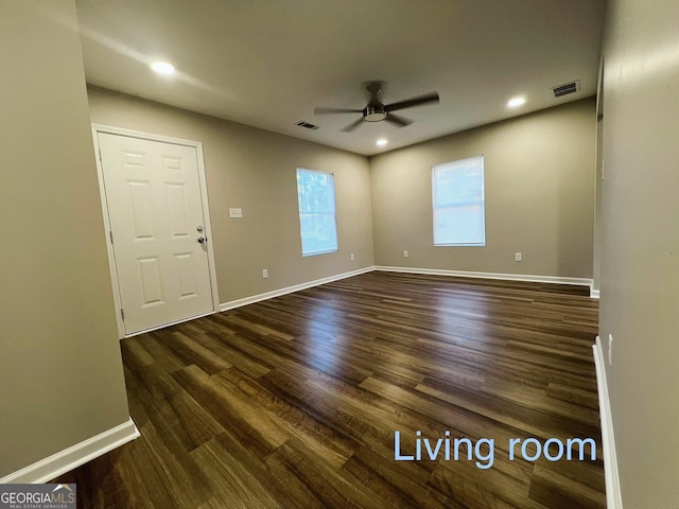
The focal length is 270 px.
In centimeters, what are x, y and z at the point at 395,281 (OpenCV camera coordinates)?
(95, 46, 461)

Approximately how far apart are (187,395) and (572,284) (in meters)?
4.59

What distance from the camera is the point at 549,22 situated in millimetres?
2025

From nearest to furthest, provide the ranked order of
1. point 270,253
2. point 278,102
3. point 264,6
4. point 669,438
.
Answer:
point 669,438 → point 264,6 → point 278,102 → point 270,253

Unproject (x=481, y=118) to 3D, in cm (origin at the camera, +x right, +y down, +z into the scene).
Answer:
(202, -194, 386)

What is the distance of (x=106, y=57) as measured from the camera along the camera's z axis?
7.10 feet

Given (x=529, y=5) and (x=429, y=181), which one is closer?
(x=529, y=5)

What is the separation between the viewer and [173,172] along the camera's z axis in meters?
3.05

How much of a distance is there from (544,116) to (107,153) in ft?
17.2

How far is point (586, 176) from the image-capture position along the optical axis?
3492 millimetres

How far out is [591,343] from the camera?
2.03m

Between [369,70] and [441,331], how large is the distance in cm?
248

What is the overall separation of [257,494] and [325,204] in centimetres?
430

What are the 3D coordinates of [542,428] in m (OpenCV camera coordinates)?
(0.94, 0.81, 1.25)

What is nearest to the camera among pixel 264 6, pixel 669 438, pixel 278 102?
pixel 669 438

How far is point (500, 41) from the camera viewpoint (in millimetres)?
2213

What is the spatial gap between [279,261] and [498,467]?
3516mm

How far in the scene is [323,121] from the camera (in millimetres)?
3617

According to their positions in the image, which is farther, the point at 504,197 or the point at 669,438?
the point at 504,197

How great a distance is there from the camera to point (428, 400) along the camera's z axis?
4.93ft

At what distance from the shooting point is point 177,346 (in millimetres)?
2463

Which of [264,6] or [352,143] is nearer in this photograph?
[264,6]

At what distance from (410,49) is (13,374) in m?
3.14
